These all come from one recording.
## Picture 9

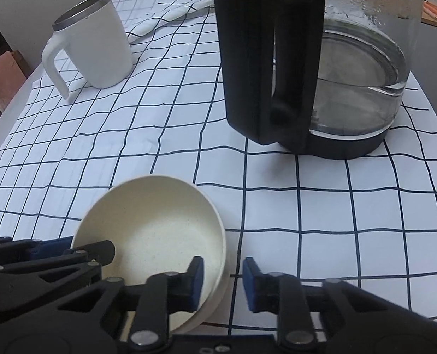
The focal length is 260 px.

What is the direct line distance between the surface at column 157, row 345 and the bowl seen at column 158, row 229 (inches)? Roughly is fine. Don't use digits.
Six inches
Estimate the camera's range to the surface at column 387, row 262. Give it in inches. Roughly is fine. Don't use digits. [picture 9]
Six inches
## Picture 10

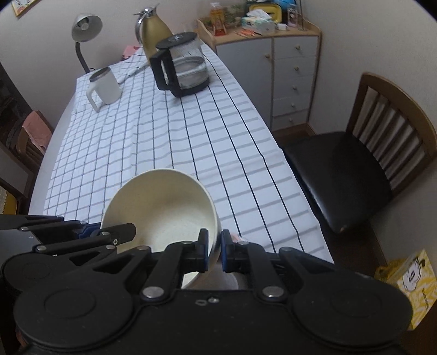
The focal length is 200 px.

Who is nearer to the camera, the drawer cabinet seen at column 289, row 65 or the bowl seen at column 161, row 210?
The bowl
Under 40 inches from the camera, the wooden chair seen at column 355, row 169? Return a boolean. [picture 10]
True
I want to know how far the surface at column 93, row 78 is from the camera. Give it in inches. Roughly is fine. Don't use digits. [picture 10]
Twenty-two inches
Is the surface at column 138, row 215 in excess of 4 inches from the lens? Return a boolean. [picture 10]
True
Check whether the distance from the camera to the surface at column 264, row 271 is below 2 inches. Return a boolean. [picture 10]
False
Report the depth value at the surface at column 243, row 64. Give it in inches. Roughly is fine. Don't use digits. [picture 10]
Thirty-four inches
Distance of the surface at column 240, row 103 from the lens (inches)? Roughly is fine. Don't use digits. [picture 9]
Six inches
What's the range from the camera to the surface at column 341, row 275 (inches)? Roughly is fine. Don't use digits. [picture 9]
Seven inches
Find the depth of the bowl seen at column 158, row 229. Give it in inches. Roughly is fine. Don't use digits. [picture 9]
Seven inches
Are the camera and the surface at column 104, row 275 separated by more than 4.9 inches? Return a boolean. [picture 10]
False
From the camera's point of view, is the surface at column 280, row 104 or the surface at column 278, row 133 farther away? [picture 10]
The surface at column 278, row 133
